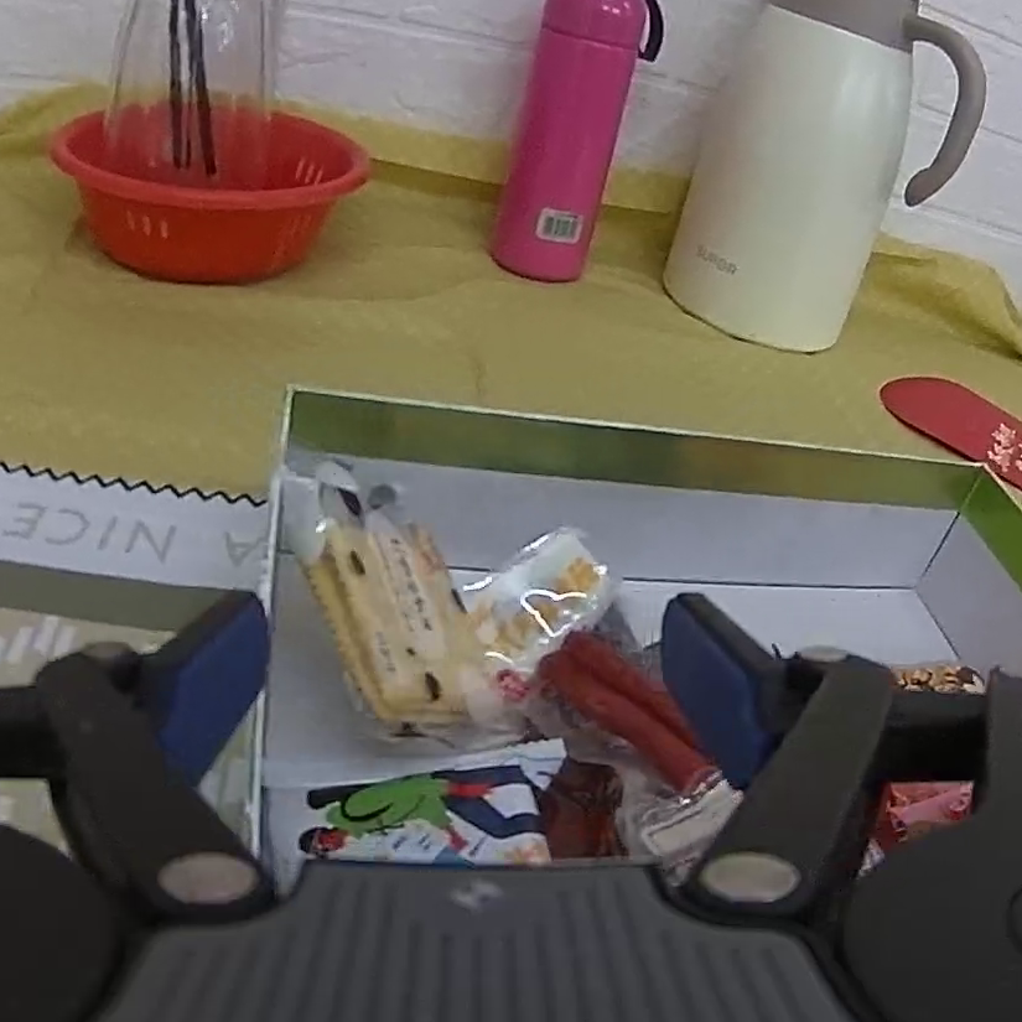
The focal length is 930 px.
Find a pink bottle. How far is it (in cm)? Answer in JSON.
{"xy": [595, 11], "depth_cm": 51.5}
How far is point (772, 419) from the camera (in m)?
0.497
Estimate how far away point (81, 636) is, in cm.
26.4
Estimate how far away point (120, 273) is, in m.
0.475
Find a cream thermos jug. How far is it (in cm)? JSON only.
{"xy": [809, 123], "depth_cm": 52.2}
